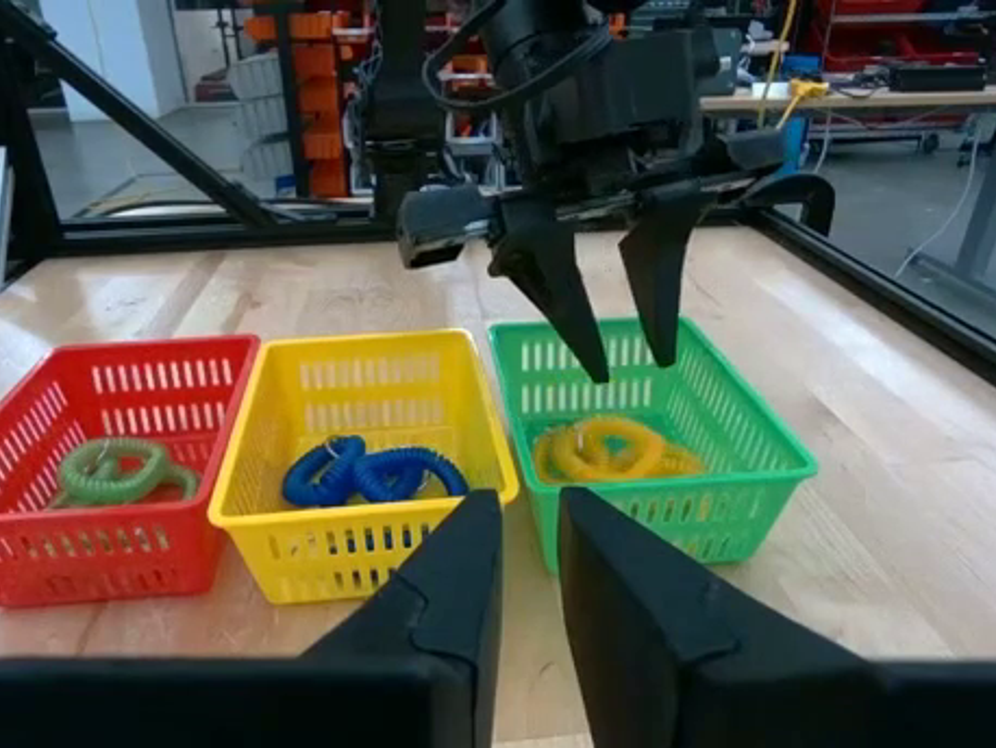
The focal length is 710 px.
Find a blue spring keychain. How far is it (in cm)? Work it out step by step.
Location: (333, 470)
Edges: (290, 471), (457, 471)
Size in pixels = 457 - 290 = 167 px
Physical size ≈ 7.8 cm
Depth = focal length × physical size / size in pixels = 710 × 7.8 / 167 = 33.2 cm
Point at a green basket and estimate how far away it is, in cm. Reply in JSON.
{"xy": [710, 512], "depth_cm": 26.7}
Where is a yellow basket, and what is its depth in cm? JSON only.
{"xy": [392, 390], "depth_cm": 38.1}
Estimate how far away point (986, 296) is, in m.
2.574
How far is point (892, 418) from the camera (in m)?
0.392
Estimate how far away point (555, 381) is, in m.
0.388
